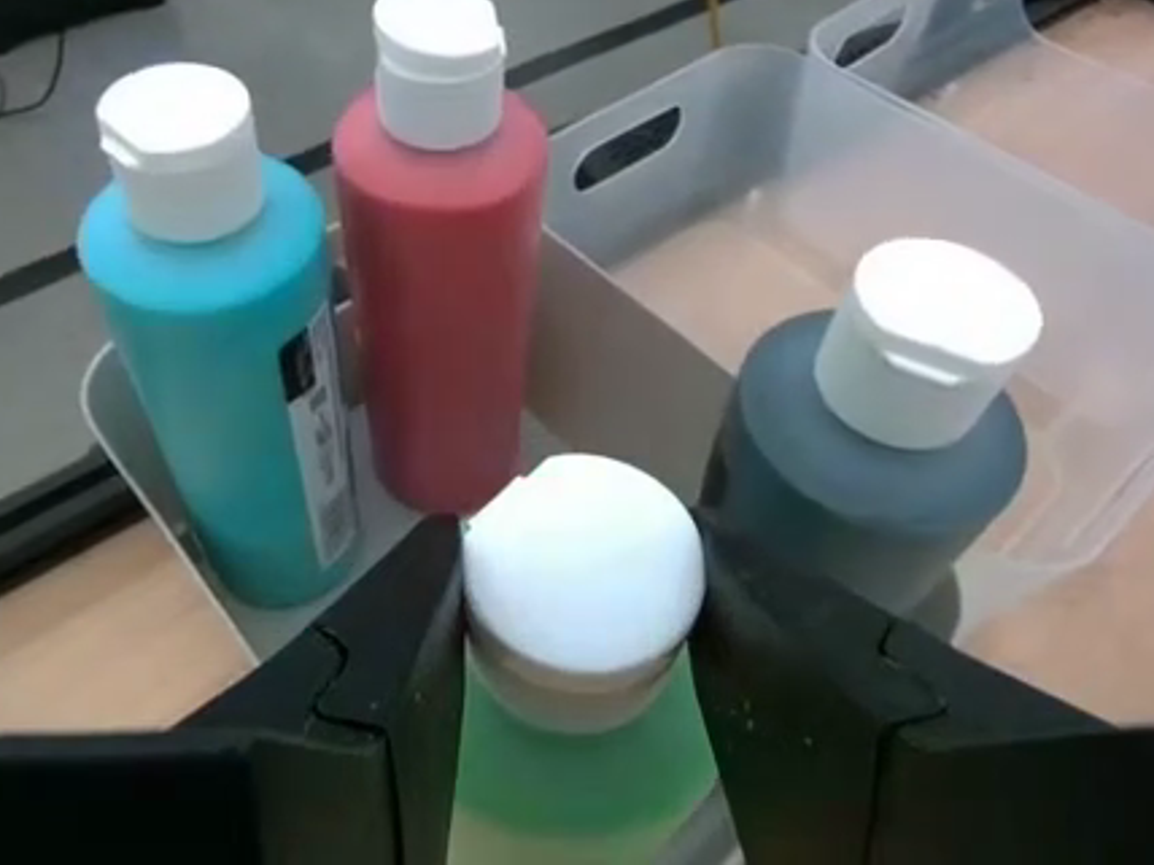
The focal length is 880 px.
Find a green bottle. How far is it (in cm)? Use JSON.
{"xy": [589, 769], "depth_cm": 10.5}
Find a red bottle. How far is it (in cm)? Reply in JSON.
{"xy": [438, 136], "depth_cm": 18.5}
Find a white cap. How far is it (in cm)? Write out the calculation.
Pixel: (936, 324)
Edge pixels: (879, 439), (973, 251)
Apparent size = sqrt((973 - 879)^2 + (439 - 251)^2) = 210 px
True size ≈ 3.3 cm
Distance from the camera = focal length * true size / apparent size = 880 * 3.3 / 210 = 13.8 cm
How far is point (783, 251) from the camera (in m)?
0.377
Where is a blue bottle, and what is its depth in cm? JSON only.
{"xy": [203, 222], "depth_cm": 16.6}
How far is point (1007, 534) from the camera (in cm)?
29.4
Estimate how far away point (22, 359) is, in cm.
143.8
